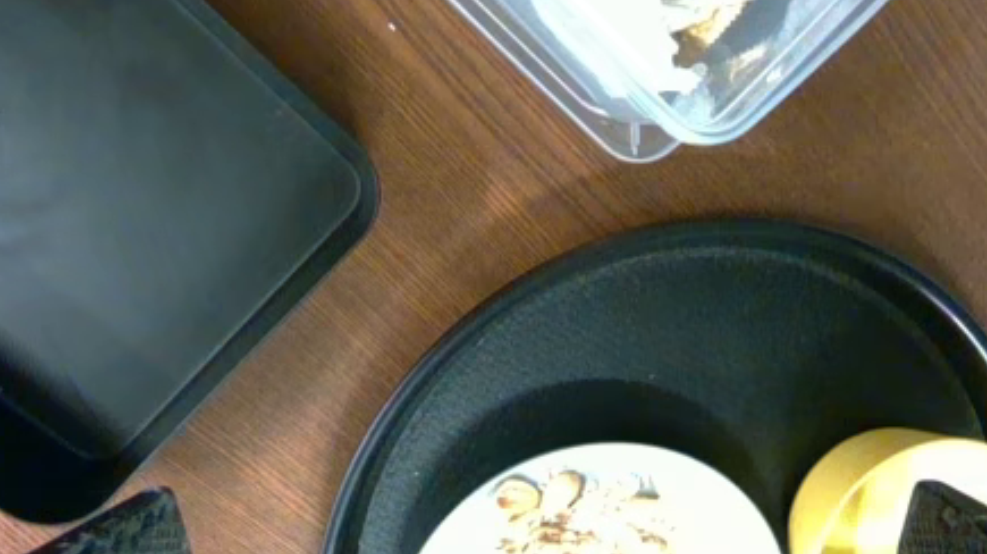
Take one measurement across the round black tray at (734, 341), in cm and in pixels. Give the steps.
Actual size: about 30.6 cm
Edges: (337, 500), (973, 320)
Size in pixels = sqrt((973 - 337)^2 + (500 - 320)^2) = 661 px
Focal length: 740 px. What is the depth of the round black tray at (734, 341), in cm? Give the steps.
Depth = focal length * actual size / size in pixels = 740 * 30.6 / 661 = 34.3 cm
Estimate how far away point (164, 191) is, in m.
0.29
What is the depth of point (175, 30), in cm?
28.8
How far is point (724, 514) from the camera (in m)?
0.35
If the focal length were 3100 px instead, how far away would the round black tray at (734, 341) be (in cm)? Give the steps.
Depth = focal length * actual size / size in pixels = 3100 * 30.6 / 661 = 143.5 cm
